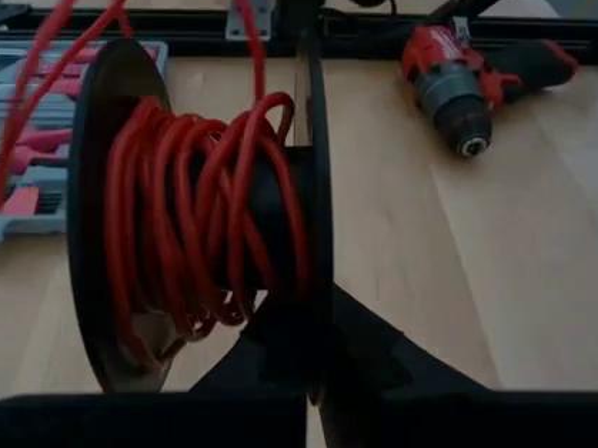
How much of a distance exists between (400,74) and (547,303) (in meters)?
0.29

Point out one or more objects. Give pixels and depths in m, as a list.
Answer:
- black spool (90,216): 0.090 m

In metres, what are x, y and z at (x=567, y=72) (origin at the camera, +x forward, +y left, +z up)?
(0.489, -0.276, 0.157)

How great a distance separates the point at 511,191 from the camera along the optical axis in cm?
41.1

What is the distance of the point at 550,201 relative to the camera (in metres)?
0.41

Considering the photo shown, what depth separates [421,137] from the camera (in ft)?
1.48

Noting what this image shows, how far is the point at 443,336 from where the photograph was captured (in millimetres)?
316

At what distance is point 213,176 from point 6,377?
0.862 feet

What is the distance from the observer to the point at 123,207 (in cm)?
9.4

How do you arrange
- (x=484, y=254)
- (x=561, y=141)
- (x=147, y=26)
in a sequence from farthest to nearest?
(x=147, y=26)
(x=561, y=141)
(x=484, y=254)

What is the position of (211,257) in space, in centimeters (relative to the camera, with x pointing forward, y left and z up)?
(9.7, 1.9, -0.7)

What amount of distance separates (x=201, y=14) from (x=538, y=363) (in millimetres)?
491

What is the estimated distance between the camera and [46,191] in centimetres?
35.2

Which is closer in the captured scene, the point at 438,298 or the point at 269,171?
the point at 269,171

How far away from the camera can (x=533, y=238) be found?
37.8 centimetres

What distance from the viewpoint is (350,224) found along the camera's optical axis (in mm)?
374

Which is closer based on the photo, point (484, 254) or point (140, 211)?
point (140, 211)

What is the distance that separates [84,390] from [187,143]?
0.23m
